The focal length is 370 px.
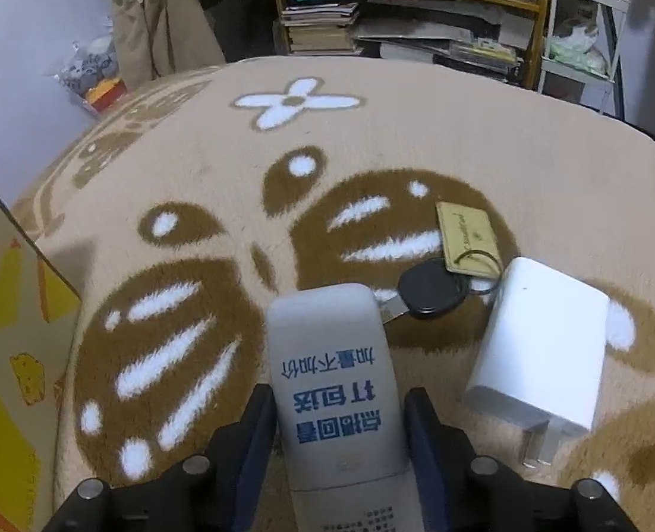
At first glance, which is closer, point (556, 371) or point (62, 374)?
point (556, 371)

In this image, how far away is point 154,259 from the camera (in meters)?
0.190

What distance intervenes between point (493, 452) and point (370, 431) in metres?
0.058

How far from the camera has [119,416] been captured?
0.457 ft

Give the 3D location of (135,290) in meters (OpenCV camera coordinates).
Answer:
(-0.103, 0.011, 0.179)

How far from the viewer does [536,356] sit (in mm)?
113

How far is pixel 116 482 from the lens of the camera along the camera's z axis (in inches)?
4.76

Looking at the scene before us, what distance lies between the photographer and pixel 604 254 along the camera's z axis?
16.5 cm

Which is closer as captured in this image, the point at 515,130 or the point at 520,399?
the point at 520,399

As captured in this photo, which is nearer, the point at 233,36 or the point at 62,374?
the point at 62,374

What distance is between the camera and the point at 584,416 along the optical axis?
97 millimetres

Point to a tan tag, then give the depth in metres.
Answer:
(468, 236), 0.170 metres

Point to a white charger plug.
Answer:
[539, 362]

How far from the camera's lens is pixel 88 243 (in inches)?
8.18

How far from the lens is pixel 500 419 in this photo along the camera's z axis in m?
0.124

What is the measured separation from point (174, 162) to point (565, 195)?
10.57 inches

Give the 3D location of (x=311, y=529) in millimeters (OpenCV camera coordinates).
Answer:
(-5, 78, 89)

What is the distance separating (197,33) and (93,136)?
664 millimetres

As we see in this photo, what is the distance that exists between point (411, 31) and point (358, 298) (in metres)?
0.943
